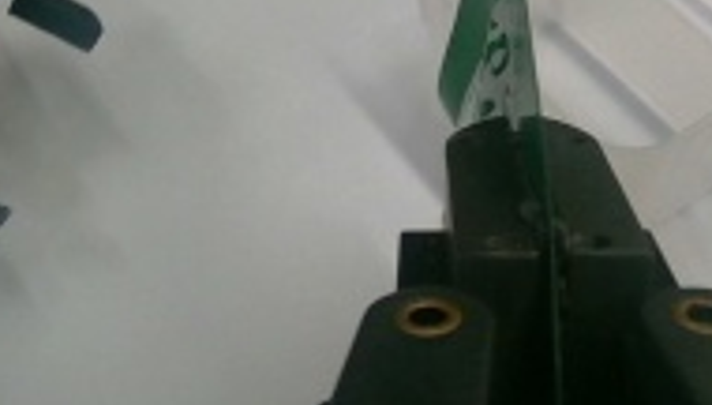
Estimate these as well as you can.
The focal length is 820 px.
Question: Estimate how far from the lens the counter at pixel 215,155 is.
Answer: Approx. 402mm

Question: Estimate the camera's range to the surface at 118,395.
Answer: Approx. 343mm

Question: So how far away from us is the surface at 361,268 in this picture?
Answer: Approx. 360mm

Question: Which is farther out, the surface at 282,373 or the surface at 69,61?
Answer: The surface at 69,61

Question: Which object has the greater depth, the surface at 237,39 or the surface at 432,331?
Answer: The surface at 237,39

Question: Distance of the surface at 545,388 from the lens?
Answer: Approx. 80mm

